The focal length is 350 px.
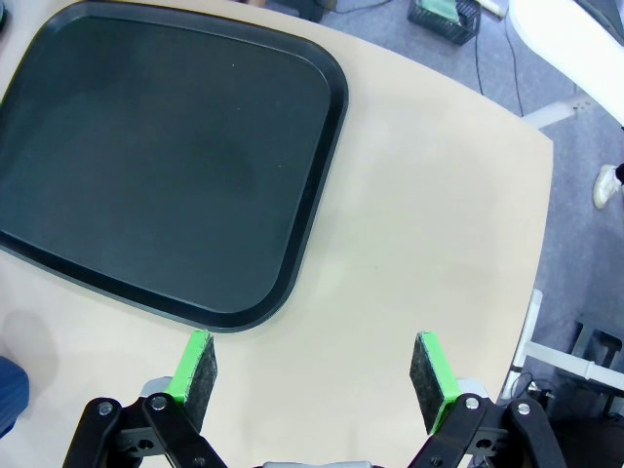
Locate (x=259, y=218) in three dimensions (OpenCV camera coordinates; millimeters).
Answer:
(-44, -19, 292)

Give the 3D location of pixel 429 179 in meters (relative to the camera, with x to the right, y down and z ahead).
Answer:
(0.112, -0.059, 0.322)

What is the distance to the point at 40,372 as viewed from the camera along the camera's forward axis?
25.7 centimetres

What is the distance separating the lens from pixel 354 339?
1.013 feet

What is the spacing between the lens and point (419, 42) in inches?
50.19

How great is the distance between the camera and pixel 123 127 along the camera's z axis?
27.2 cm

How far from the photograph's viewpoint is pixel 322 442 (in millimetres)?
303

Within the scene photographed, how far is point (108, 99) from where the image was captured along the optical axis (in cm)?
26.9

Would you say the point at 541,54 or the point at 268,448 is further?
the point at 541,54

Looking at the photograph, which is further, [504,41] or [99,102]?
[504,41]

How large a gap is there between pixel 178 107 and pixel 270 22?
12.3 cm

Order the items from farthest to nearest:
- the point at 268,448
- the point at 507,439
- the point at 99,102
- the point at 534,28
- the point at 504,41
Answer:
the point at 504,41 > the point at 534,28 > the point at 268,448 > the point at 99,102 > the point at 507,439

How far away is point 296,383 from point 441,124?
28.6 centimetres

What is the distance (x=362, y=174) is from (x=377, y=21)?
4.171ft

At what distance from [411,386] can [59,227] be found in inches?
14.39

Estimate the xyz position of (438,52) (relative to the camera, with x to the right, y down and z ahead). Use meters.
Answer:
(0.535, -0.809, 1.291)

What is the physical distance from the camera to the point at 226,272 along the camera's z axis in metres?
0.287

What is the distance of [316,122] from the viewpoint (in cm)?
30.1

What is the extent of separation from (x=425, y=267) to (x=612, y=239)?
1.905 metres

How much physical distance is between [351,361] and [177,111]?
27.3 centimetres

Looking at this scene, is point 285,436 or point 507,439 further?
point 285,436

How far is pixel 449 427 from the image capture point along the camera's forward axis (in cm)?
8.4

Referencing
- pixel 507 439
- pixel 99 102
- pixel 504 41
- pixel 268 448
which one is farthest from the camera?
pixel 504 41
